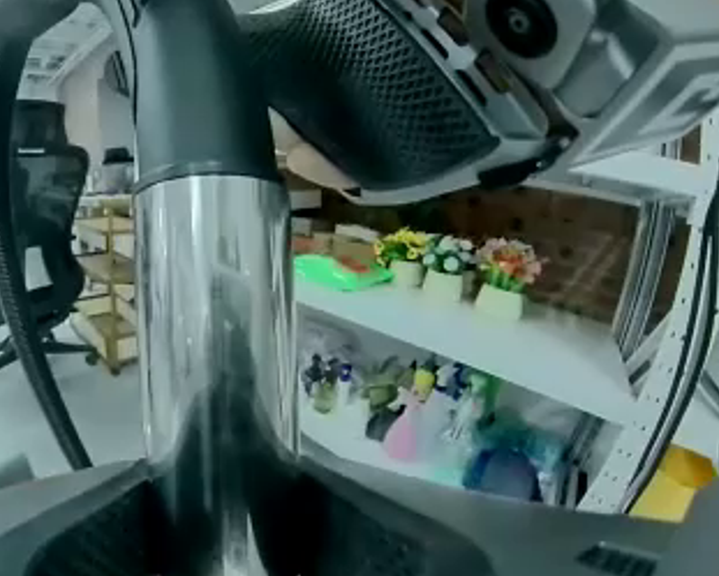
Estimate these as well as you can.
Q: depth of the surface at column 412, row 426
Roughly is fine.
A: 0.96 m
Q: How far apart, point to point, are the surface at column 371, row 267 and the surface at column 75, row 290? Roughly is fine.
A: 1.12 m
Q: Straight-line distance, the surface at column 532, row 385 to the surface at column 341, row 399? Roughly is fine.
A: 0.57 m
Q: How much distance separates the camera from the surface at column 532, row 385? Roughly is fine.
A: 0.74 m
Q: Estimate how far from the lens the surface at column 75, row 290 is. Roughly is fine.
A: 1.05 m
